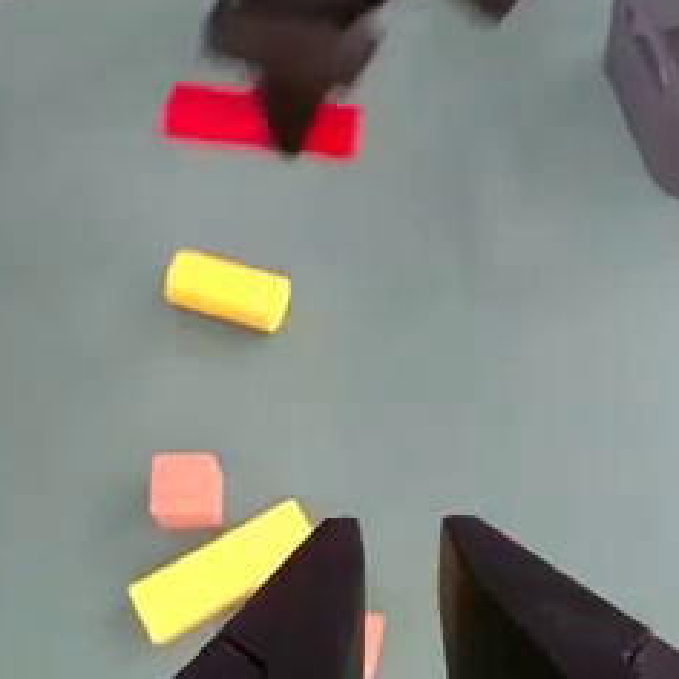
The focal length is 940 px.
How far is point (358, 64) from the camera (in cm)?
32.1
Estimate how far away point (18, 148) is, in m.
0.563
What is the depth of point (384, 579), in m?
0.451
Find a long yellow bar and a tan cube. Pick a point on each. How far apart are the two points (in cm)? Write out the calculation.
Long yellow bar: pixel (220, 571), depth ≈ 43.9 cm
Tan cube: pixel (185, 490), depth ≈ 44.6 cm
Offset in the image plane ≈ 4.1 cm
Depth offset = 44.6 − 43.9 = 0.7 cm
Straight-line distance = √(offset in the image plane² + depth offset²) = √(4.1² + 0.7²) = 4.2 cm
